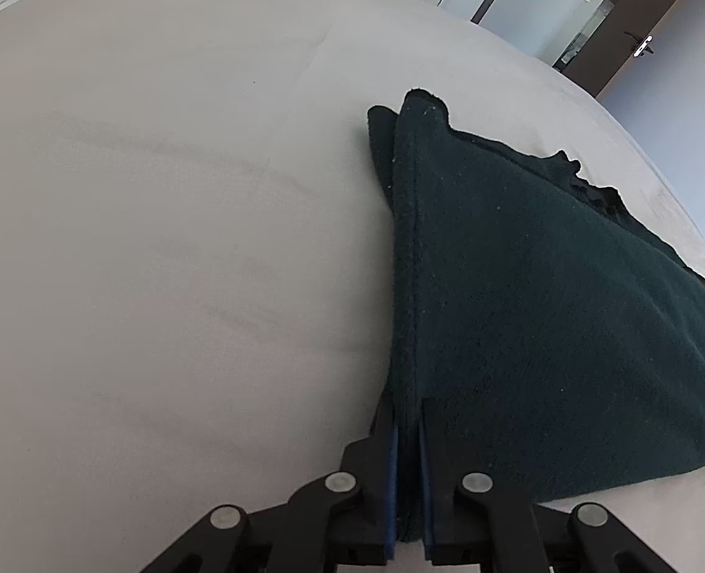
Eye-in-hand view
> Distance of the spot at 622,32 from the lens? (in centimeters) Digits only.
143.4
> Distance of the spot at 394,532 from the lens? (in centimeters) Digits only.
6.7
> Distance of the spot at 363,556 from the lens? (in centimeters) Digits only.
6.2
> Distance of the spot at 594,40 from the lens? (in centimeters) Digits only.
171.1
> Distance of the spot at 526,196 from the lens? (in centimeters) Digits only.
22.1
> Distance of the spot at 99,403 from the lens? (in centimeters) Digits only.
9.2
